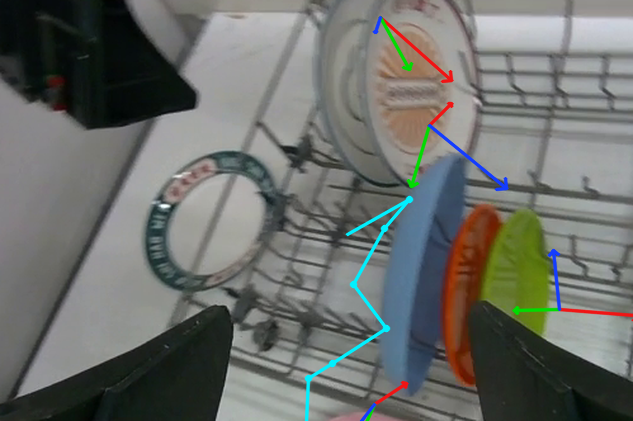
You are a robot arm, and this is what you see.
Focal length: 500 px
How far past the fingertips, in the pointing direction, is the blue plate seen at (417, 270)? Approx. 4.2 inches
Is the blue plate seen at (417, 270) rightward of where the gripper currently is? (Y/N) Y
